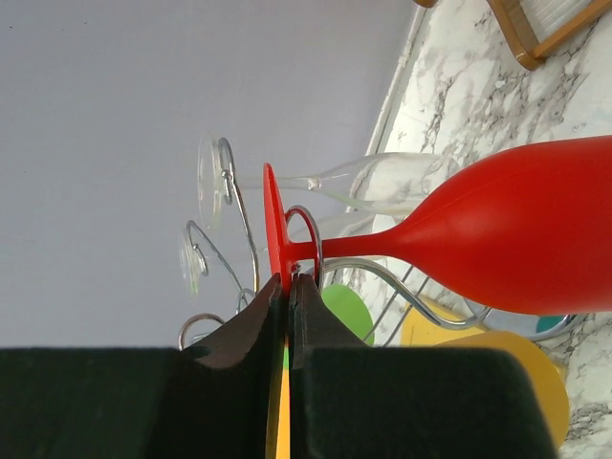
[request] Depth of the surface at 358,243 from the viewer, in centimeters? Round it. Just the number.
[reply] 16
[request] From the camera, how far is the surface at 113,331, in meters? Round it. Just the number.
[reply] 0.60
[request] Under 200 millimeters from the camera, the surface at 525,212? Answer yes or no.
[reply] yes
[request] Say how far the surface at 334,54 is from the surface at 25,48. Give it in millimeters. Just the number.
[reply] 357
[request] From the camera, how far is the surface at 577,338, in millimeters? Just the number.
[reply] 373
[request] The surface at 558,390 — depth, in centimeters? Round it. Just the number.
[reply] 22
